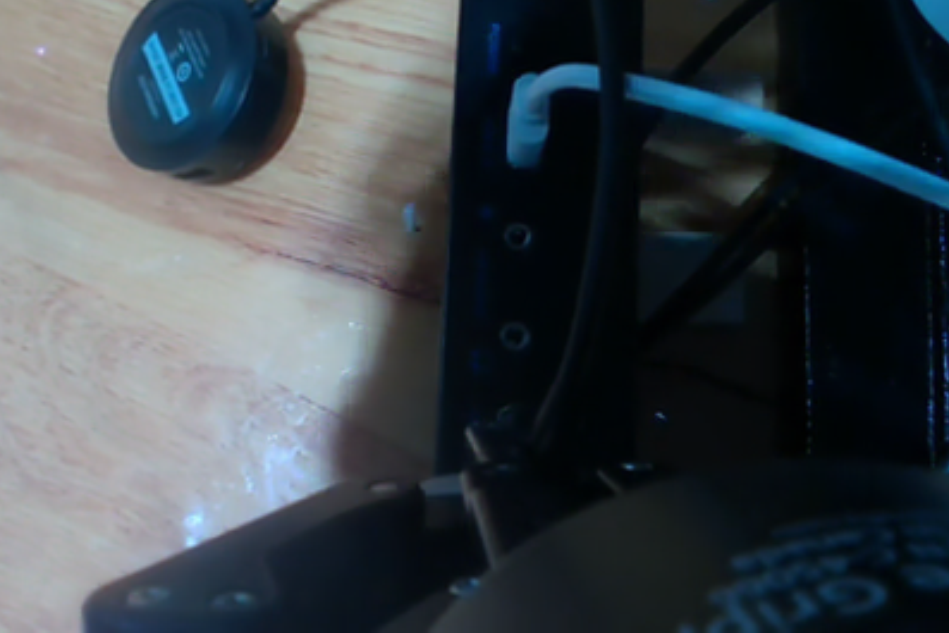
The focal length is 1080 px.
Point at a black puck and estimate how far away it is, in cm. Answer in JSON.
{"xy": [199, 70], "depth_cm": 30.8}
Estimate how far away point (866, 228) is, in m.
0.29
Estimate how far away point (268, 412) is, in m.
0.32
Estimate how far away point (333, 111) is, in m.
0.34
